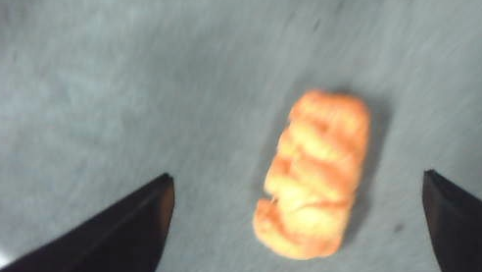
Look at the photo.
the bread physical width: 5.7 centimeters.
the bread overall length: 11.0 centimeters.
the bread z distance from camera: 28.0 centimeters.
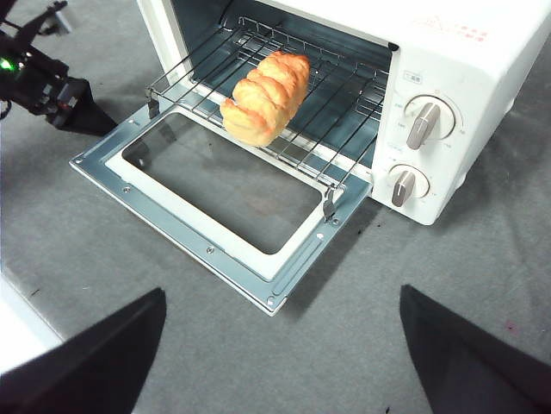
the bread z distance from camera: 35.5 centimeters.
